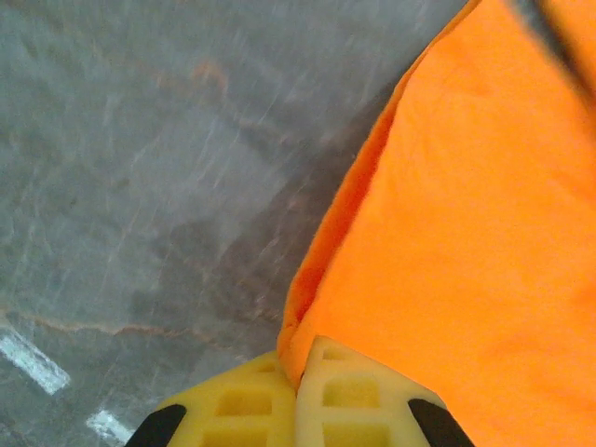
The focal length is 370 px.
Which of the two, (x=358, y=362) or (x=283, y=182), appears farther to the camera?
(x=283, y=182)

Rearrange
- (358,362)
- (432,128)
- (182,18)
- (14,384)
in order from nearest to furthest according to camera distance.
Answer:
1. (358,362)
2. (14,384)
3. (182,18)
4. (432,128)

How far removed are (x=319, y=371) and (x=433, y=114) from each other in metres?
0.188

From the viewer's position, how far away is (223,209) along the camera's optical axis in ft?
0.614

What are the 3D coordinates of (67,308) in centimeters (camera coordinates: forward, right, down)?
(16.5, -10.3, 3.8)

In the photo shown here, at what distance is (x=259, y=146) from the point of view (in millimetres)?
194

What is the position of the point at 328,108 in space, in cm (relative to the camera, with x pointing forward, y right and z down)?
(20.6, 2.0, -6.5)

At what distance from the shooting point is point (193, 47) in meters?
0.187

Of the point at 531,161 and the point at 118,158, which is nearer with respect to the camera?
the point at 118,158

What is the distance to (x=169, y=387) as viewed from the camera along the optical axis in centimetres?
17.5

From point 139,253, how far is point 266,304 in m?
0.068

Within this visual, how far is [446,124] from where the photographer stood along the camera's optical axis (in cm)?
21.8

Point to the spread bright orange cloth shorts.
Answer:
(466, 233)

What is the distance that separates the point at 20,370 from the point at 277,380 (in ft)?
0.484

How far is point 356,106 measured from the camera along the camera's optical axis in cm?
21.1

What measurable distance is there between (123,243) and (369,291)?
12.9 cm

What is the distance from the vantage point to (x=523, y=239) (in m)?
0.226

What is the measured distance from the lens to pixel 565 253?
0.763 feet
